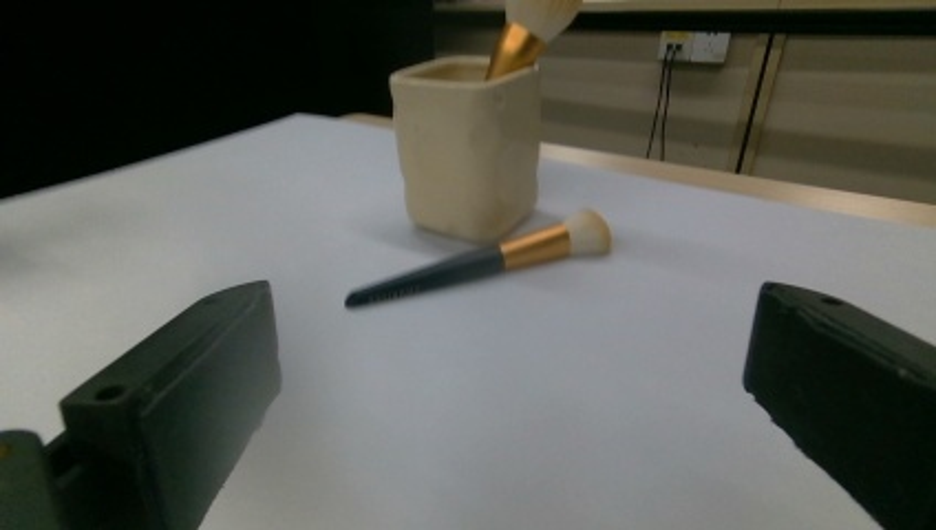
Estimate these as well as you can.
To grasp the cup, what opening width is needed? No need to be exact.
That'd be about 10 cm.
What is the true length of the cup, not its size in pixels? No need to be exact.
I make the cup about 13 cm.
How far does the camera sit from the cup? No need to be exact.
I'd say 28 cm.
